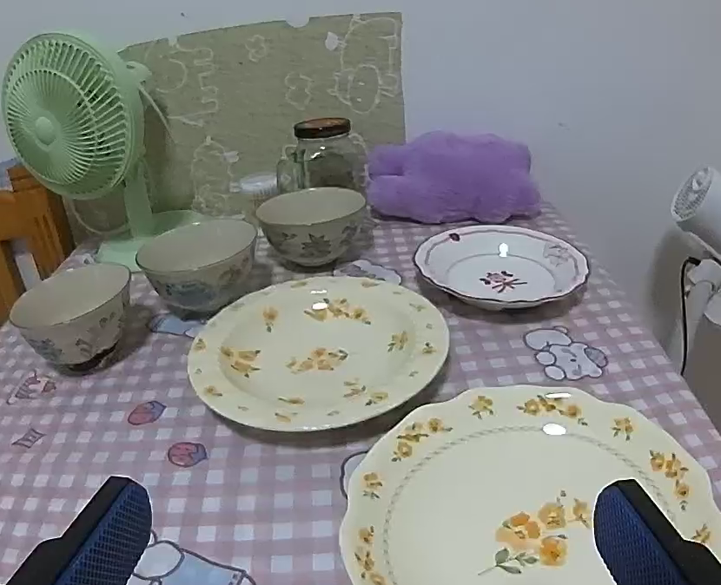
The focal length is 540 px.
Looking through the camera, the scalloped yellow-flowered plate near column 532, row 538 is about 26.9 centimeters away.
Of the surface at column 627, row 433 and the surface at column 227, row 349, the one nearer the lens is the surface at column 627, row 433.
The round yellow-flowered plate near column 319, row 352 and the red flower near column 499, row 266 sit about 23.3 centimeters from each other.
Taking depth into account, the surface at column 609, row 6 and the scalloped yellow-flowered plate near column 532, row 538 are 71.3 centimeters apart.
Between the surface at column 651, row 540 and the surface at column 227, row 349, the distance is 38.4 centimeters.
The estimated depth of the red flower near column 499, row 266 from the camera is 56.4 centimeters.
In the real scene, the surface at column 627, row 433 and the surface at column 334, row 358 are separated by 23.9 centimeters, point to point.
